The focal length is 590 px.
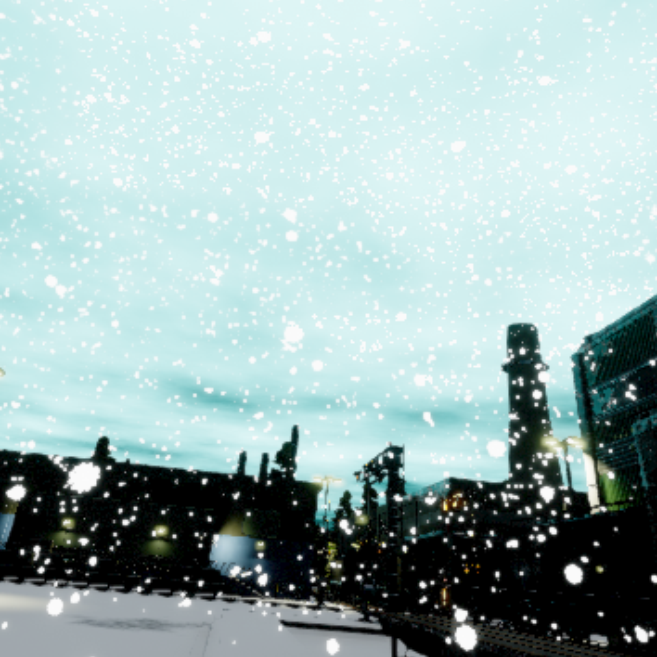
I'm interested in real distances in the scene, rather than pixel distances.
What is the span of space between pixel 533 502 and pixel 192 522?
3131 cm

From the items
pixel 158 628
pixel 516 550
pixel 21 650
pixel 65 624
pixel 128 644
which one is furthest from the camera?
pixel 516 550

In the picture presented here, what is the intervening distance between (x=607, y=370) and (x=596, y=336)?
10.4ft

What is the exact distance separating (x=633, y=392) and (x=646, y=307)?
4.53 meters

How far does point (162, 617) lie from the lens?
2859cm

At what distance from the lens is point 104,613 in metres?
27.7

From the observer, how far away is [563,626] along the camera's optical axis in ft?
89.4

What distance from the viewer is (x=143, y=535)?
54.6m

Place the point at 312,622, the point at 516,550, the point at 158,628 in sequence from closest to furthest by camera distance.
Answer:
the point at 158,628 < the point at 312,622 < the point at 516,550

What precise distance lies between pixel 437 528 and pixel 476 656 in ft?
170

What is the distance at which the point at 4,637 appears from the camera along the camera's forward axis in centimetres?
1712

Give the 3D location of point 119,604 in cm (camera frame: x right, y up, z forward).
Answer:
(-1136, -1460, 3451)

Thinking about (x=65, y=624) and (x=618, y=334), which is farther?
(x=618, y=334)

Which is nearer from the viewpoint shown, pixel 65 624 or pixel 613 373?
pixel 65 624

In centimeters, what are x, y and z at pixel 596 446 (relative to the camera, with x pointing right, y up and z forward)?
(1487, -620, 3438)

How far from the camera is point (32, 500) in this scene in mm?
54060

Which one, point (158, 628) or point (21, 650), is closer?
point (21, 650)

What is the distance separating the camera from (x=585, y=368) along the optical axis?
36.0 m

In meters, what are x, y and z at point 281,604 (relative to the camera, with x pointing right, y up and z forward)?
(-3.61, -20.40, 48.46)

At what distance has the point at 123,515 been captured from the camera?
5466cm

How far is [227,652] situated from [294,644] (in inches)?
148

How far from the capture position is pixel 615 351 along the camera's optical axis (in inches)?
1305

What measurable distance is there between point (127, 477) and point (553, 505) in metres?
42.0
